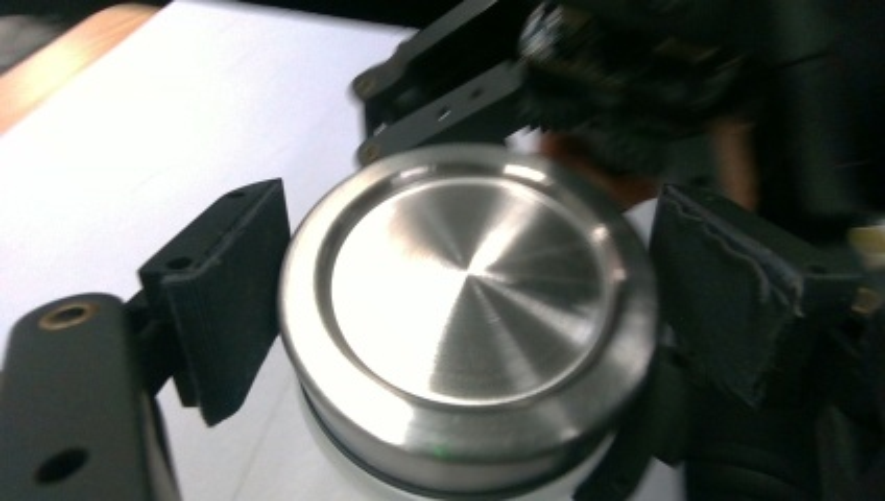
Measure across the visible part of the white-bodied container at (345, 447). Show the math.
Physical span ≈ 6.7 cm
Edges: (280, 322), (656, 322)
Span in pixels = 656 - 280 = 376 px
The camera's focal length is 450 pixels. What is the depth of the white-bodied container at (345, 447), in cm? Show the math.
Distance = focal length × physical span / span in pixels = 450 × 6.7 / 376 = 8.0 cm
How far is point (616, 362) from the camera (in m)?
0.084
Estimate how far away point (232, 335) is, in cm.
7.9
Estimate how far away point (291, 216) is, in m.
0.319
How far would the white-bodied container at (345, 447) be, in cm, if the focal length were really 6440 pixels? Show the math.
Distance = focal length × physical span / span in pixels = 6440 × 6.7 / 376 = 114.8 cm
